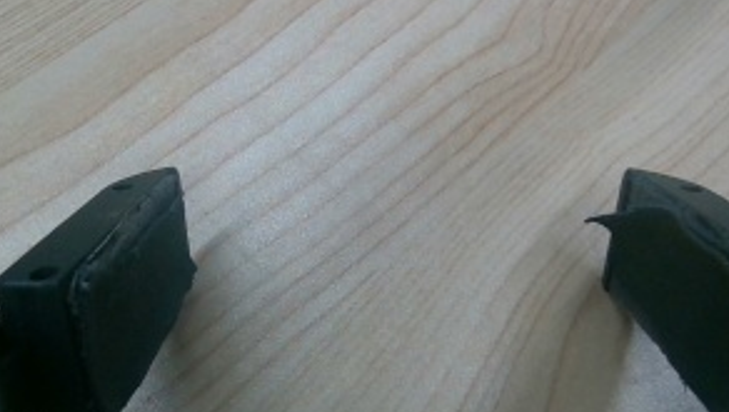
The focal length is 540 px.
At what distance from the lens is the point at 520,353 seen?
96 mm

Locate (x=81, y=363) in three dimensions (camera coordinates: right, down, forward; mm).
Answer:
(-33, 18, 62)

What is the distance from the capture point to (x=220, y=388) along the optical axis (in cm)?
9.3

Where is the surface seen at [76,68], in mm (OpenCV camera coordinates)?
(-65, -31, 120)

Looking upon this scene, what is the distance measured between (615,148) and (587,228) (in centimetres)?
2.0

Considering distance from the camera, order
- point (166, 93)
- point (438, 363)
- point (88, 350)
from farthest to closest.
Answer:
point (166, 93)
point (438, 363)
point (88, 350)

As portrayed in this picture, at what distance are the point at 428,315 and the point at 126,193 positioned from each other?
5.5cm

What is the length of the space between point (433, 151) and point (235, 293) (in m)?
0.049

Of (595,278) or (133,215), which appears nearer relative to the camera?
(133,215)

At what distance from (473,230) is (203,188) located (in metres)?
0.054

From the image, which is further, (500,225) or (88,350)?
(500,225)

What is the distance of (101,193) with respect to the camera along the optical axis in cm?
8.0

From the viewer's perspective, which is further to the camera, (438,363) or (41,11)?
(41,11)

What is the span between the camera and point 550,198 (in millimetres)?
109

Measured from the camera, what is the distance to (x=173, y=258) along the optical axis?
0.273ft

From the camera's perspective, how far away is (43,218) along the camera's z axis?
0.105 meters

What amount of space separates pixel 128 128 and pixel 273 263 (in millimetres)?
44

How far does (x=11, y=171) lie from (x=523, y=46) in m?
0.114

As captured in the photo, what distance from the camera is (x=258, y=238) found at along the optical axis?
0.342 ft

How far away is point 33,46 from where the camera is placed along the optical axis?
4.84 inches

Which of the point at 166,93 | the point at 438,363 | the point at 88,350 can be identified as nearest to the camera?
the point at 88,350

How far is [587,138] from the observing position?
0.115 meters

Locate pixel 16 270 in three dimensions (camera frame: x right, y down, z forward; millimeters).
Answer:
(-40, 8, 62)
